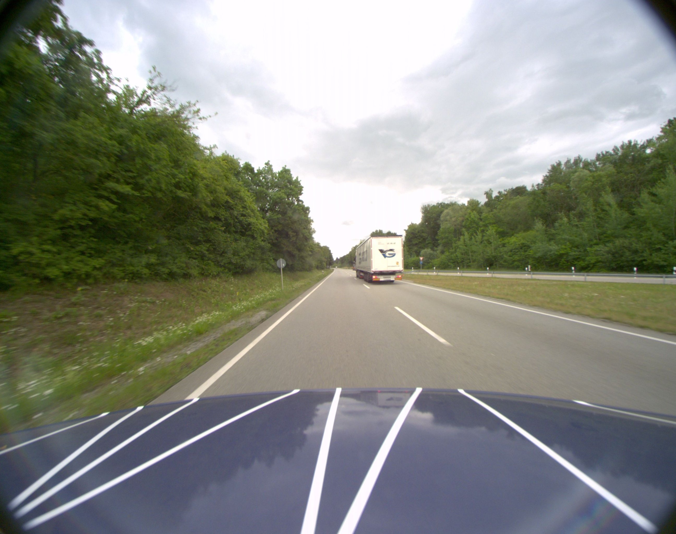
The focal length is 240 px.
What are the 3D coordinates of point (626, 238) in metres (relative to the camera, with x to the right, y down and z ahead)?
(36.75, -3.97, 30.39)

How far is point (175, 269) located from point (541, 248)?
48.9 meters

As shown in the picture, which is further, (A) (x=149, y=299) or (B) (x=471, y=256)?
(B) (x=471, y=256)

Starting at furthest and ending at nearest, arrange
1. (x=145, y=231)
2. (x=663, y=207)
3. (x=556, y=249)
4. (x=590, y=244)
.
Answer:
1. (x=556, y=249)
2. (x=590, y=244)
3. (x=663, y=207)
4. (x=145, y=231)

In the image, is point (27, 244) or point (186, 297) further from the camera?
point (186, 297)

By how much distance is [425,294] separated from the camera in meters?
13.0

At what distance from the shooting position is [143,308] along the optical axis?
7782 mm

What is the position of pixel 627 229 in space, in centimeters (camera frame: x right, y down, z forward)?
(4291, -598, 3531)

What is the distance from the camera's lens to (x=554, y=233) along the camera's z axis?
46658 millimetres

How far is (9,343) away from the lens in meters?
4.50

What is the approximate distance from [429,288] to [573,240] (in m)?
36.4

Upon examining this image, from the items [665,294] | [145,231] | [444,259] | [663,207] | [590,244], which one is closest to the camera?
[145,231]

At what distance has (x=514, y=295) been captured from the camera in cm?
1295

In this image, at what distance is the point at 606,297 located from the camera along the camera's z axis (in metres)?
12.7

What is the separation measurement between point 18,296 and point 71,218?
224 cm

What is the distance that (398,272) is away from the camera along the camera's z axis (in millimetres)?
16823

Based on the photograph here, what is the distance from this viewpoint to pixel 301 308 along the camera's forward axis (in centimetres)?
979

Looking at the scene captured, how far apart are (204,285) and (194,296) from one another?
136cm

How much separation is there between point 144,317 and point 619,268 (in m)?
47.1

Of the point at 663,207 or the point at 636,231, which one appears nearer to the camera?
the point at 663,207

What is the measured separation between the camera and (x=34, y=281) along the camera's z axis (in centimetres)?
638

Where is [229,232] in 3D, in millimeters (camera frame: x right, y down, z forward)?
(-7920, -2629, 17087)

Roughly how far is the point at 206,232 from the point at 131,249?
519 cm
